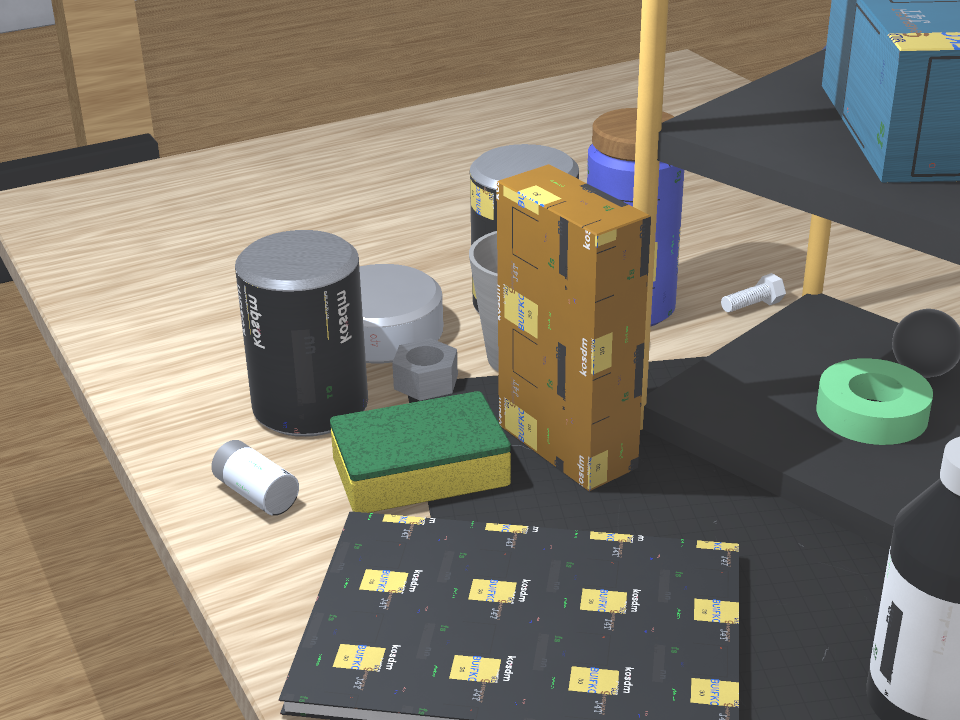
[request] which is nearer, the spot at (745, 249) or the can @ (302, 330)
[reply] can @ (302, 330)
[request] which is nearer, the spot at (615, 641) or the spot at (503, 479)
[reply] spot at (615, 641)
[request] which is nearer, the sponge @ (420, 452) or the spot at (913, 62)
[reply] spot at (913, 62)
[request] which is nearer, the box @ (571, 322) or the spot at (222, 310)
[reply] box @ (571, 322)
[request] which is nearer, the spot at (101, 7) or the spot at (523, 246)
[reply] spot at (523, 246)
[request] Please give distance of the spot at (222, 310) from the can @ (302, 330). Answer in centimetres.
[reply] 20.0
